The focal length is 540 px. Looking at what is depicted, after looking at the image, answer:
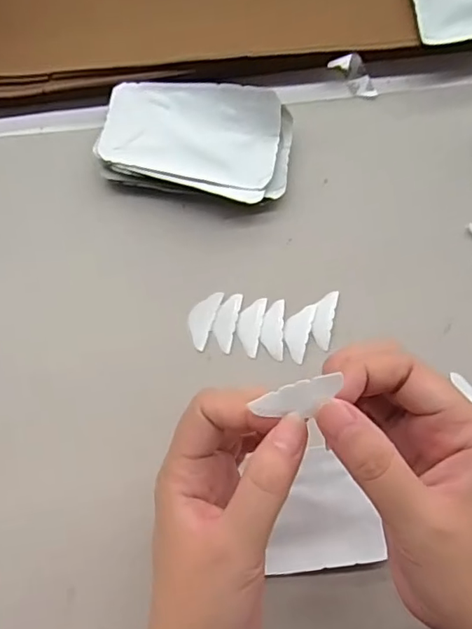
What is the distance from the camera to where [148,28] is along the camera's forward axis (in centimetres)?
41.0

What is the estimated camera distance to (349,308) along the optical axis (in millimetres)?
366

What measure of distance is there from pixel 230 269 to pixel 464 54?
245mm

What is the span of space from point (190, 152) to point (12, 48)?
146 mm

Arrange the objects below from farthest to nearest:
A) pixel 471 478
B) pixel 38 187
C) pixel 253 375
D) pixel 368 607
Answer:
pixel 38 187
pixel 253 375
pixel 368 607
pixel 471 478

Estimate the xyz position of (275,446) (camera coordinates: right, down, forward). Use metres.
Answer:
(0.016, 0.054, 0.217)

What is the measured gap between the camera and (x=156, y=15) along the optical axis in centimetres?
41.0

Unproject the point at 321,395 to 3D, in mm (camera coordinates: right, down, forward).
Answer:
(34, 33, 216)

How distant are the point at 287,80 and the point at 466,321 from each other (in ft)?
0.72

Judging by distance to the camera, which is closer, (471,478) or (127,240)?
(471,478)

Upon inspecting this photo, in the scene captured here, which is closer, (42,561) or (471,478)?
(471,478)

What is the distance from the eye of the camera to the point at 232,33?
0.42 metres

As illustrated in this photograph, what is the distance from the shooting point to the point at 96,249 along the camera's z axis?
0.38 meters

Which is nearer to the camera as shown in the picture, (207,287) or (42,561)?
(42,561)

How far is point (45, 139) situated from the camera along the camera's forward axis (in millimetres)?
401

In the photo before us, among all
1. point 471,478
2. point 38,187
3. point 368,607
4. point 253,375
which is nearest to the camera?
point 471,478

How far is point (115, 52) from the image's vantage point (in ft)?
1.34

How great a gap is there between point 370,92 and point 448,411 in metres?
0.28

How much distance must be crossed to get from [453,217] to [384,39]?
0.447ft

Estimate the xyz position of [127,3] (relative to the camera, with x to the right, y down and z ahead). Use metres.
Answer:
(-0.078, -0.218, 0.407)

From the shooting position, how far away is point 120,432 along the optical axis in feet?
1.10

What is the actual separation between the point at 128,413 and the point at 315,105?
0.26 metres

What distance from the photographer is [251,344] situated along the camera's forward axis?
0.35 metres
